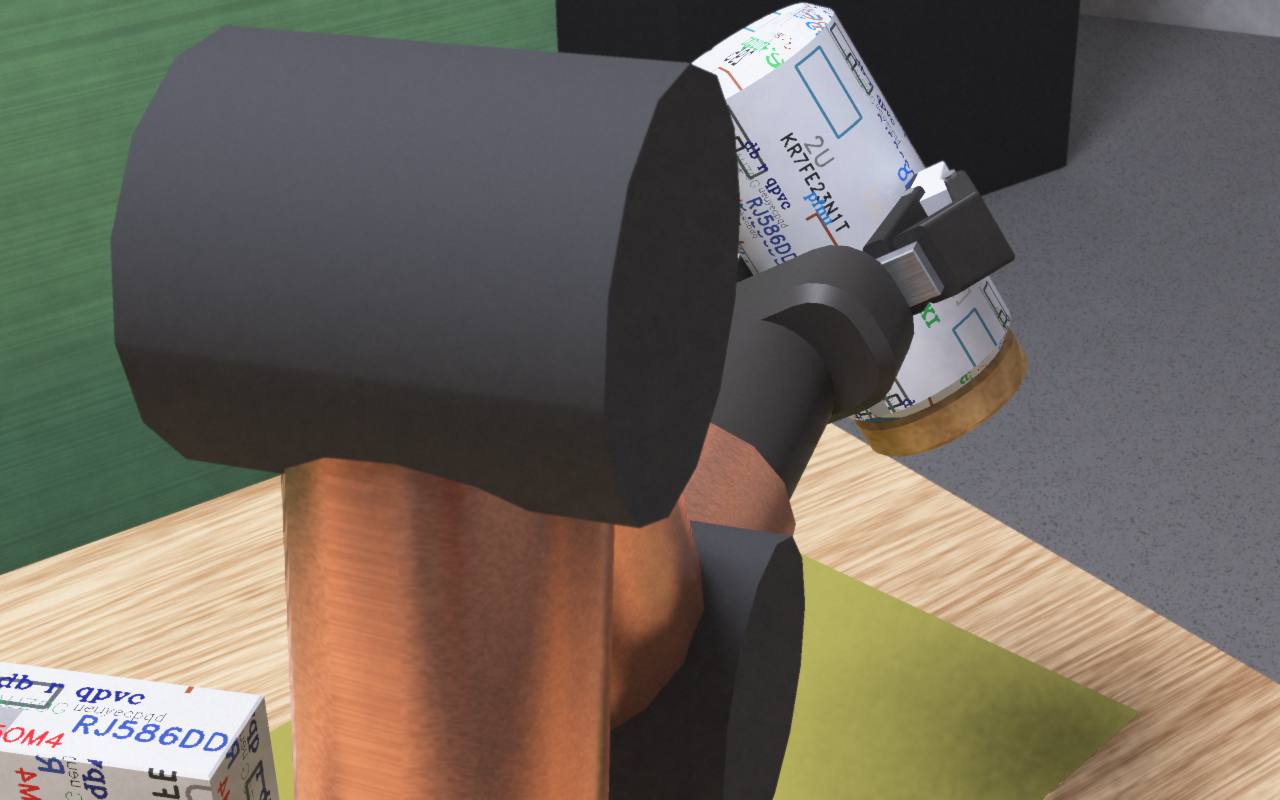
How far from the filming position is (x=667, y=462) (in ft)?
1.08

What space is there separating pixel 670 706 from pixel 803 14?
28.2 centimetres

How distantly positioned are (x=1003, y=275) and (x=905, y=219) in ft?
7.35

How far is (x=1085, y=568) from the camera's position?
2142mm

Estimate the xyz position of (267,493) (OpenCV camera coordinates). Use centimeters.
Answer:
(-19.1, 4.8, 100.3)

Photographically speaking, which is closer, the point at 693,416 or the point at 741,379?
the point at 693,416

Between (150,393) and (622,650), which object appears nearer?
(150,393)

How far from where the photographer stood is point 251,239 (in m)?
0.30

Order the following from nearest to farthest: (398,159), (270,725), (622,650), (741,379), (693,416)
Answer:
(398,159) < (693,416) < (622,650) < (741,379) < (270,725)

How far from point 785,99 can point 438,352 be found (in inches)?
13.57

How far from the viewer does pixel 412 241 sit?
0.30 metres

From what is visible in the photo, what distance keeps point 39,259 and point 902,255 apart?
599 millimetres

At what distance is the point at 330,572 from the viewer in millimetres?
328

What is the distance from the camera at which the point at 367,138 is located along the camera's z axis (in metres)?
0.30

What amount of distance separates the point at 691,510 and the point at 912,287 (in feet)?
0.46

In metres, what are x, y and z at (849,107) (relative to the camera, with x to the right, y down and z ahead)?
(0.068, -0.094, 0.630)

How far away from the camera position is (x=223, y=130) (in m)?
0.31

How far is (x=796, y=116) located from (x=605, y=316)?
0.35 meters

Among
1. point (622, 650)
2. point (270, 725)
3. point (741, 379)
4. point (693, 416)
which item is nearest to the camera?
point (693, 416)

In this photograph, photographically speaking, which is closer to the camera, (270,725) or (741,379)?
(741,379)

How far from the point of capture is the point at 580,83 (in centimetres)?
30.5

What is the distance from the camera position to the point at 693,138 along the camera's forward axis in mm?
319

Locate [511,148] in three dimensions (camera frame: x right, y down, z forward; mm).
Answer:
(-20, -38, 296)
